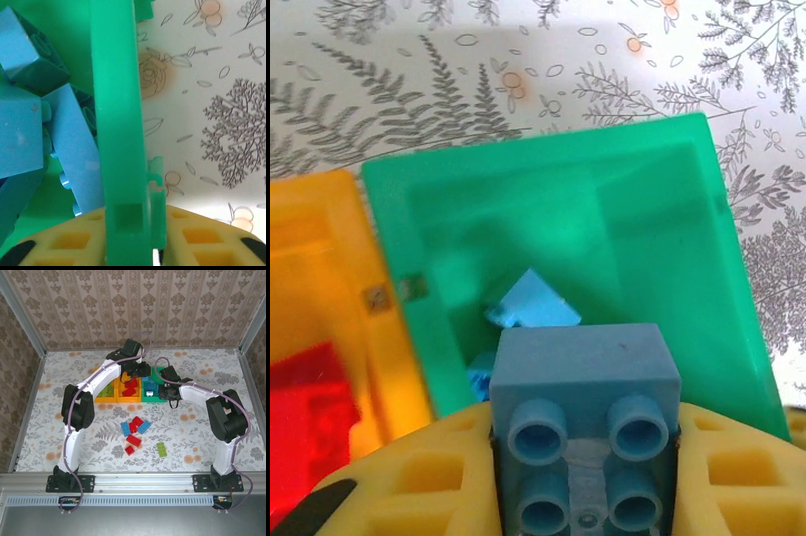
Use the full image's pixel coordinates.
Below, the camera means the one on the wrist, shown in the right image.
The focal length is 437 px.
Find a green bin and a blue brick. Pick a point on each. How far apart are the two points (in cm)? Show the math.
Green bin: pixel (551, 211), depth ≈ 20.9 cm
Blue brick: pixel (584, 374), depth ≈ 7.3 cm
Gap in the image plane ≈ 4.7 cm
Depth gap = 20.9 - 7.3 = 13.6 cm
Total distance = √(gap in the image plane² + depth gap²) = √(4.7² + 13.6²) = 14.4 cm
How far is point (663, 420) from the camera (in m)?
0.071
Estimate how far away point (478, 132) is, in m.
0.204
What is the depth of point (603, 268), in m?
0.219
